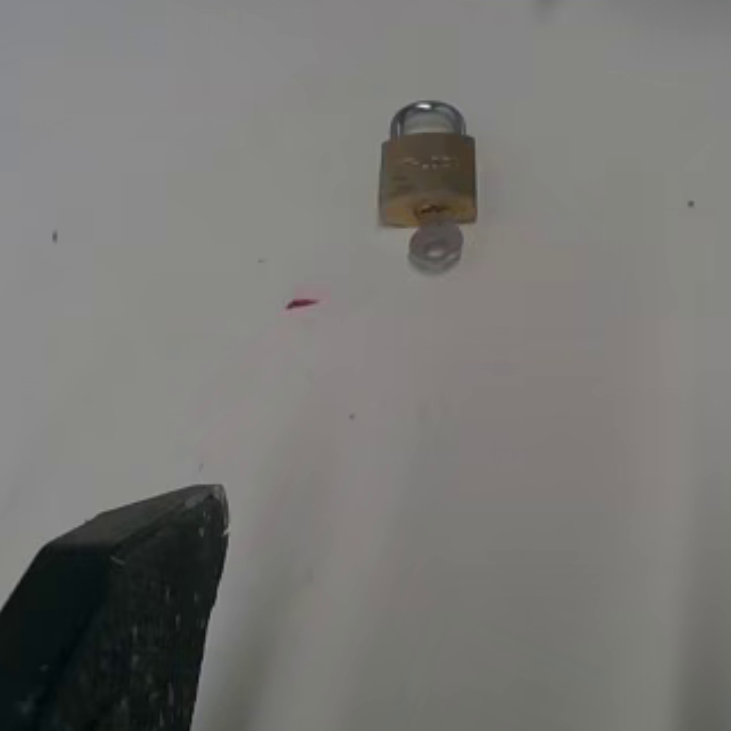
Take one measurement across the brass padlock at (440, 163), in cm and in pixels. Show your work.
Real size ≈ 2.2 cm
Edge pixels: (382, 163), (474, 163)
Size in the image = 474 - 382 = 92 px
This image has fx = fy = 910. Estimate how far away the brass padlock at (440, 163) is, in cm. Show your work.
Depth = focal length × real size / size in the image = 910 × 2.2 / 92 = 21.8 cm
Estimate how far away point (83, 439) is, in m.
0.18
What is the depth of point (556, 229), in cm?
20.9
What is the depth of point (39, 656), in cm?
6.4
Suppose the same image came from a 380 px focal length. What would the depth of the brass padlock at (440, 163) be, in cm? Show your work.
Depth = focal length × real size / size in the image = 380 × 2.2 / 92 = 9.1 cm
